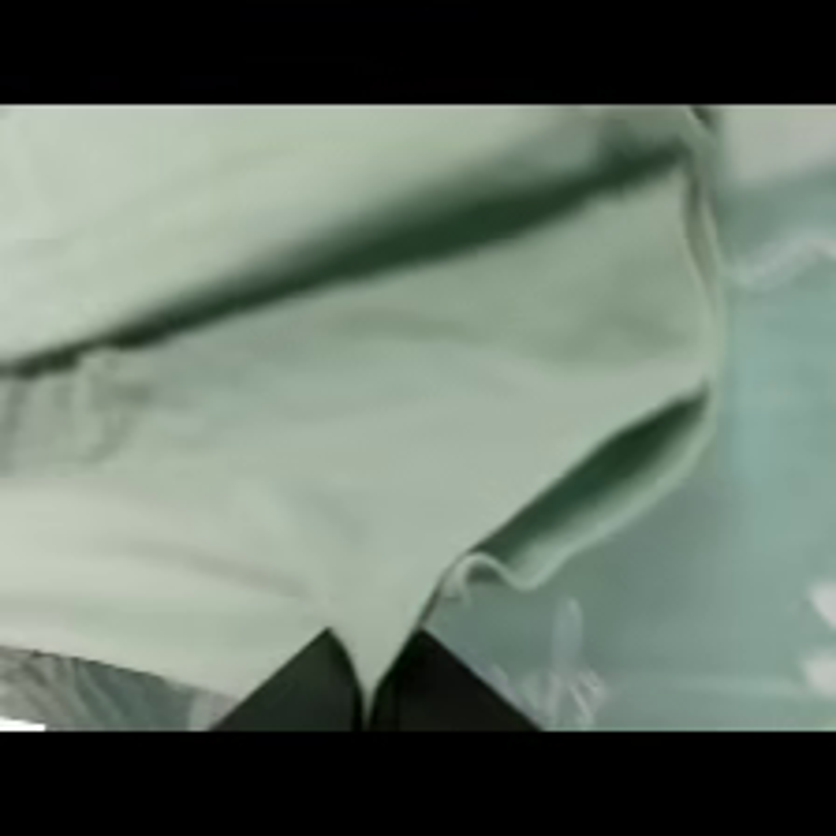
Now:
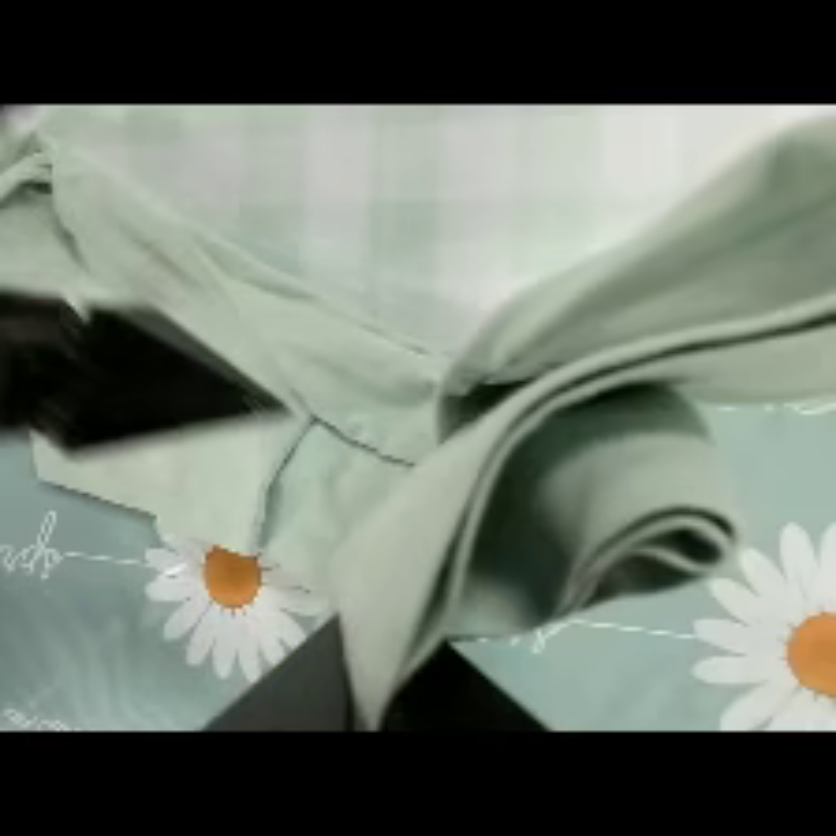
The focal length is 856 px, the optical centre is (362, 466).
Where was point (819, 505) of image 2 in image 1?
out of view
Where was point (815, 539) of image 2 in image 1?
out of view
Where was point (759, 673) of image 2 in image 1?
out of view
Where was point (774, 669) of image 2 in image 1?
out of view
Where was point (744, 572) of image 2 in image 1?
out of view
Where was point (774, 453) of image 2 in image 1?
out of view
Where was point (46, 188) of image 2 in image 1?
out of view
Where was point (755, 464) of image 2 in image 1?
out of view
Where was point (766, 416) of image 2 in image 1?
out of view
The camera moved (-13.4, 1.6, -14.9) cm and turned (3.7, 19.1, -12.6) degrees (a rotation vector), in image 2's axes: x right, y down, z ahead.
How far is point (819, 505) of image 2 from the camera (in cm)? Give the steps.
Same point in image 1: out of view, so can't triangulate
Depth ≈ 39.4 cm
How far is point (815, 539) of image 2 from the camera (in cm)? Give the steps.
Same point in image 1: out of view, so can't triangulate
Depth ≈ 39.5 cm
